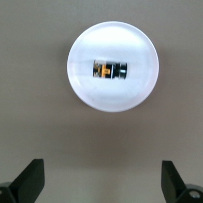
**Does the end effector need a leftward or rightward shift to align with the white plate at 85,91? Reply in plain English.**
Confirmed: left.

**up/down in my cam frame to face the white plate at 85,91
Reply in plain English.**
Up, in its own frame.

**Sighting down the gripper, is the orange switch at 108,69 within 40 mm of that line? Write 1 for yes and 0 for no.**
0

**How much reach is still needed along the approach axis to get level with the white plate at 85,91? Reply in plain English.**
274 mm in the pointing direction.

